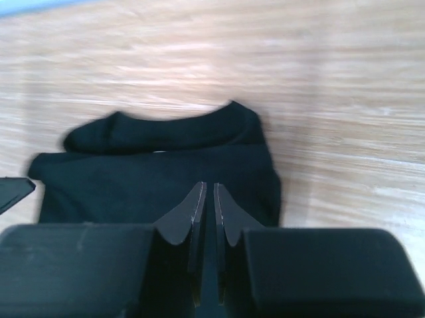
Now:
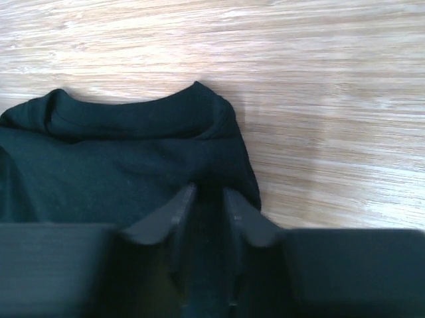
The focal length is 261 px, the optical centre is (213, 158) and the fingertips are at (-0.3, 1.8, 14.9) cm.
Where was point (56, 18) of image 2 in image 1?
[121, 39]
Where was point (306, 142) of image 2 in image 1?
[325, 140]
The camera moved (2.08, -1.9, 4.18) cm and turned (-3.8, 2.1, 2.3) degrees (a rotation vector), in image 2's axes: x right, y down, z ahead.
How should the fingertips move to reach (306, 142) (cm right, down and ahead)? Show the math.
Same point in image 1: (325, 140)
Lens distortion: small
With the camera's turn undone = (325, 140) rotated by (3.8, -2.1, -2.3) degrees = (313, 119)
Disparity in y = 119 - 142 = -23 px
Pixels from centre = 119 - 158 = -39 px
Depth = (focal length * move down - pixels from centre * move ahead) / disparity = (261 * (-1.9) - (-39) * 4.18) / (-23) = (-495.9 - (-163.02)) / (-23) = -332.88 / (-23) = 14.5 cm
Right of the camera = (x - centre x) * depth / focal length = (306 - 213) * 14.5 / 261 = 5.2 cm
Down from the camera = (y - centre y) * depth / focal length = (142 - 158) * 14.5 / 261 = -0.9 cm
Offset = (right, down, depth) - fingertips = (5.2, -0.9, 14.5) - (-0.3, 1.8, 14.9) = (5.5, -2.7, -0.4) cm
Would closing now pinch that exact spot? no
